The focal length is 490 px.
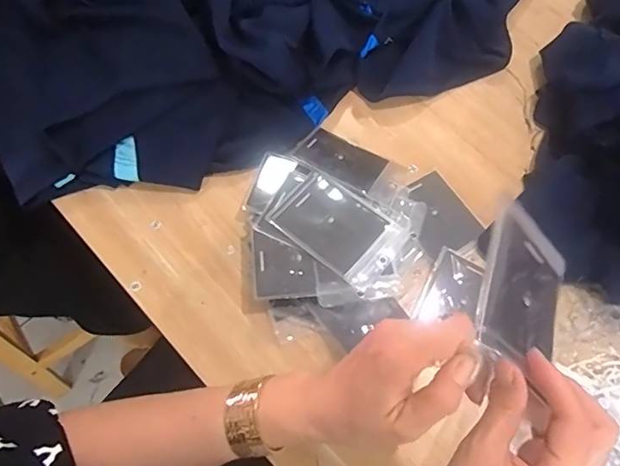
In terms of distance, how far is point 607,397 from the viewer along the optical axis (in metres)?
0.479

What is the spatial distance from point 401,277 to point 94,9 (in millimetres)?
435

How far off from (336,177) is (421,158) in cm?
12.7

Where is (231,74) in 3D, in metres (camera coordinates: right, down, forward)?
(-0.094, -0.189, 0.598)

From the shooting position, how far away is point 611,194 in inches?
20.94

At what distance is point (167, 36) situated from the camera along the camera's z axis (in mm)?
568

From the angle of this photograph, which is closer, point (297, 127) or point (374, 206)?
point (374, 206)

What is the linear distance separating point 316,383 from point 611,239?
39.8cm

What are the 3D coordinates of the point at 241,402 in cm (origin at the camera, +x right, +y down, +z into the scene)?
(-4.5, 11.3, 33.2)

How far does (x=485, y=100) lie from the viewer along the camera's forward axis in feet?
2.131

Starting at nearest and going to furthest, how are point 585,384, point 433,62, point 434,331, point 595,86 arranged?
point 434,331 < point 585,384 < point 595,86 < point 433,62

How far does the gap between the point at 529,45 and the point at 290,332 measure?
1.707 ft

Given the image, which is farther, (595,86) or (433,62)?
(433,62)

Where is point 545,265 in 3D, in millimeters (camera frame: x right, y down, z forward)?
(162, 22, 330)

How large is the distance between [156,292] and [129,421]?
0.233 metres

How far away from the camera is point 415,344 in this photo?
0.877 ft

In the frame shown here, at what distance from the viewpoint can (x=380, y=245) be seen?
52.3 cm

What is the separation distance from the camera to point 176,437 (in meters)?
0.329

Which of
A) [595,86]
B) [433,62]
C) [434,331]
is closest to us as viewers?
[434,331]

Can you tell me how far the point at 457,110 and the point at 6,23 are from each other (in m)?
0.549

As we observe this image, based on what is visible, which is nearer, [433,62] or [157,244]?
[157,244]

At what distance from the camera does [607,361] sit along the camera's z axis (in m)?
0.496

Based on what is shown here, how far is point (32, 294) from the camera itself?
0.701 m
